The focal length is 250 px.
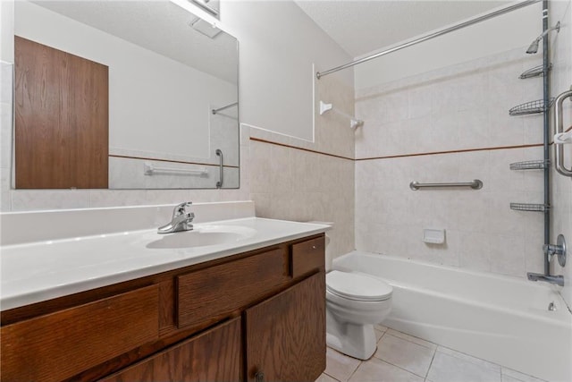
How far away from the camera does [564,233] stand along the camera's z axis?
1358 millimetres

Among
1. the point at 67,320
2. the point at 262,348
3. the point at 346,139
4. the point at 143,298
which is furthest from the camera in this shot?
the point at 346,139

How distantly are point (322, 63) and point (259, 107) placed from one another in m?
0.92

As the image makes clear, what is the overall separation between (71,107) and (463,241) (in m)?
2.53

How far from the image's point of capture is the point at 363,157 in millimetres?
2508

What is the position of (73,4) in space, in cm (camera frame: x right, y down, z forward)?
(-77, -67, 91)

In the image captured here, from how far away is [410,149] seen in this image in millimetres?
2236

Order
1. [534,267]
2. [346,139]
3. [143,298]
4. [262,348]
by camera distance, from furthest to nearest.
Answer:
[346,139] → [534,267] → [262,348] → [143,298]

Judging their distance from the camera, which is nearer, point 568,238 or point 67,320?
point 67,320

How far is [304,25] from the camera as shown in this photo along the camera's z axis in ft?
6.33

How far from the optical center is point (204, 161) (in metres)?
1.29

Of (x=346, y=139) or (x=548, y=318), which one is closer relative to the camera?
(x=548, y=318)

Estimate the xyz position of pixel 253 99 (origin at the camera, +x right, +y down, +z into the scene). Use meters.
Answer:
(-0.20, -0.55, 1.52)

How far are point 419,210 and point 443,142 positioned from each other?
0.60 meters

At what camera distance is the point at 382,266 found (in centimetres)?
229

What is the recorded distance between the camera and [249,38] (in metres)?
1.50

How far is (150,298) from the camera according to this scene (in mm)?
567

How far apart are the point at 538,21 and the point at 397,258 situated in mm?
1989

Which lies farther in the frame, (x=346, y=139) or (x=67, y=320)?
(x=346, y=139)

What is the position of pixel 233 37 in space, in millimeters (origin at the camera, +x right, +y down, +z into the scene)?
(-294, -865, 1413)

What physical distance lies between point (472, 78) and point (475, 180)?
80 cm

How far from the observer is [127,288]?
21.2 inches

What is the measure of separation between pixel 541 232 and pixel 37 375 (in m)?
2.53
